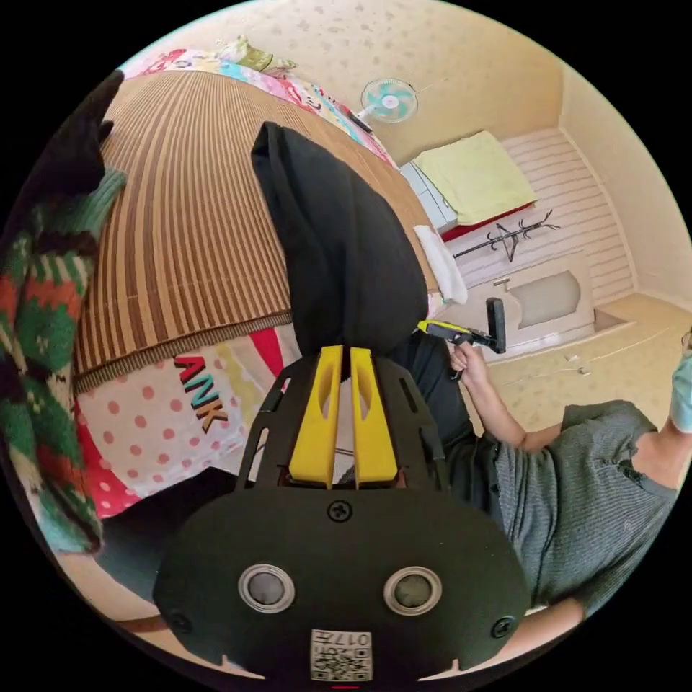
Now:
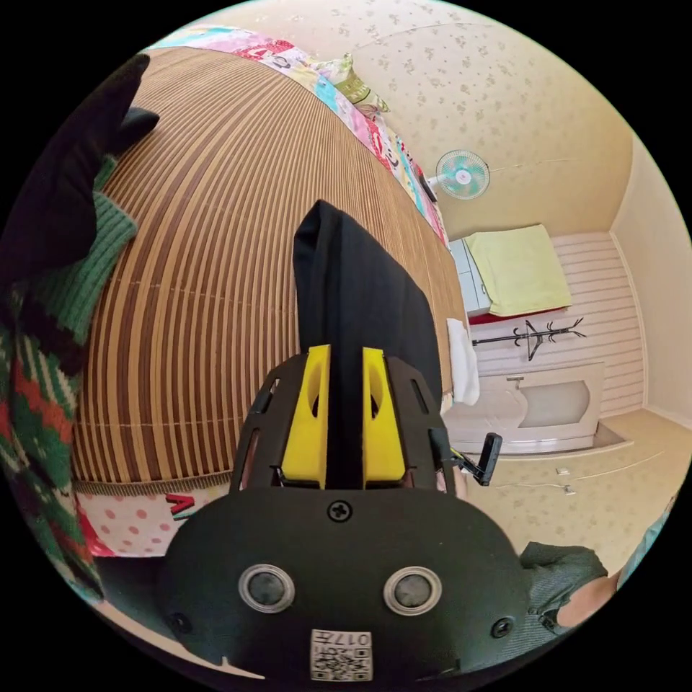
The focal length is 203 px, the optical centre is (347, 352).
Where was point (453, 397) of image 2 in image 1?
[442, 296]
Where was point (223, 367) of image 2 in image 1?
[215, 248]
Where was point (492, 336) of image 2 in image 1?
[468, 247]
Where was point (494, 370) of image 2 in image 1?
[478, 279]
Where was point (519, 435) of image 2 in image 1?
[521, 336]
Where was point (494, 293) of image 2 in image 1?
[457, 205]
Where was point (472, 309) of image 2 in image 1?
[440, 225]
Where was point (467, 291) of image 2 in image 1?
[430, 209]
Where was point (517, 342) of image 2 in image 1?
[493, 246]
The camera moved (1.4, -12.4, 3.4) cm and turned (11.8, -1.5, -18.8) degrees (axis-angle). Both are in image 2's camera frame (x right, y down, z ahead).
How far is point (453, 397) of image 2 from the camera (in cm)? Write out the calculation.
In image 1: (442, 296)
Lens distortion: too large to triangulate
Estimated depth ≈ 80.2 cm
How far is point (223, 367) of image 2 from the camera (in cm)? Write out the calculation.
In image 1: (215, 248)
Lens distortion: too large to triangulate
Estimated depth ≈ 16.4 cm
